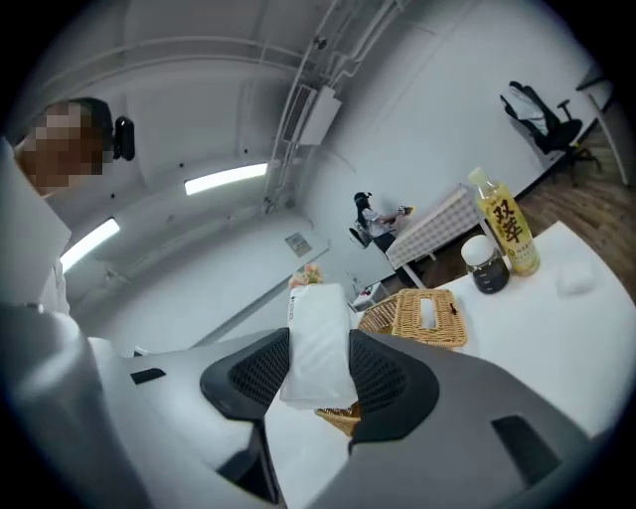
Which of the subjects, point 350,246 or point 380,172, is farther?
point 350,246

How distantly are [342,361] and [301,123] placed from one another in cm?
263.6

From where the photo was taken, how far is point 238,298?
230.6cm

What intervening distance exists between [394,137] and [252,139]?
2.172m

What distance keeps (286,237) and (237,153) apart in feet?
6.162

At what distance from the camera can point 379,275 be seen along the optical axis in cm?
306.8

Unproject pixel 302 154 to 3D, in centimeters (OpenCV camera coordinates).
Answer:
(-32.4, -205.5, 273.6)

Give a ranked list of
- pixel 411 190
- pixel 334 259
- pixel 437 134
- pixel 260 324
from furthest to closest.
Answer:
pixel 334 259
pixel 260 324
pixel 411 190
pixel 437 134

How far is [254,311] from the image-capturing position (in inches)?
93.23

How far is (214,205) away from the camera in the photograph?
2324 millimetres

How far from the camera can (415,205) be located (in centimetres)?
198.4

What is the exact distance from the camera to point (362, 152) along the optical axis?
83.77 inches

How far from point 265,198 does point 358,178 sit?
1733mm

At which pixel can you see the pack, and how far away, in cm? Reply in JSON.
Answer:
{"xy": [319, 338], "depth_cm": 10.1}

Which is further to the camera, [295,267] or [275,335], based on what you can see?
[295,267]

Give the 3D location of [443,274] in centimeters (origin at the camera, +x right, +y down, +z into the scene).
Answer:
(151.3, 23.7, 151.1)

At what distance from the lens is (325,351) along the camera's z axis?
0.309 ft

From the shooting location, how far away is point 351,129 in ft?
6.650
